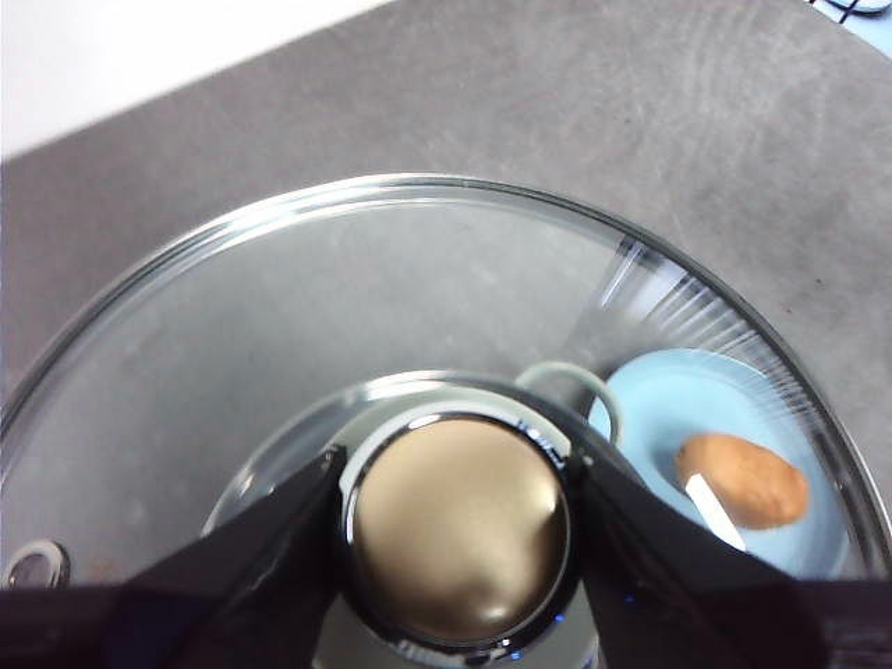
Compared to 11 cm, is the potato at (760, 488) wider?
No
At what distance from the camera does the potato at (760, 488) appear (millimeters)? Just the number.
429
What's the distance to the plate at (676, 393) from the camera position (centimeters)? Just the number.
51.5
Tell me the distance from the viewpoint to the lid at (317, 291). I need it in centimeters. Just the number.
53.9
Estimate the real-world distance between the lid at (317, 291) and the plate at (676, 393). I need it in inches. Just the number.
12.2
